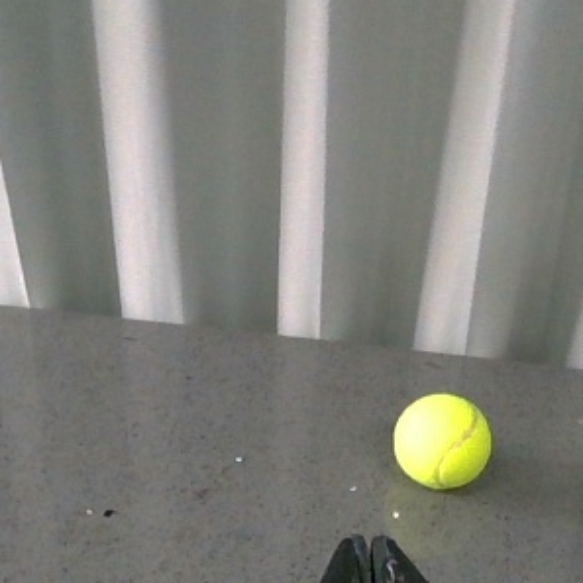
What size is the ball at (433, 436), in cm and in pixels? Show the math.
Real span: about 6.5 cm
Edges: (400, 420), (486, 463)
Span in the image = sqrt((486 - 400)^2 + (463 - 420)^2) = 96 px
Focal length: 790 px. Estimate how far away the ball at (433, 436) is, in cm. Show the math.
Distance from the camera = focal length * real span / span in the image = 790 * 6.5 / 96 = 53.5 cm
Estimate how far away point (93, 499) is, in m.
0.54
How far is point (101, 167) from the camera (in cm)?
71.8
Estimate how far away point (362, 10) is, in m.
0.60
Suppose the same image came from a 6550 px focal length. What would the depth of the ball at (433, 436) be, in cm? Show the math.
Distance from the camera = focal length * real span / span in the image = 6550 * 6.5 / 96 = 443.5 cm
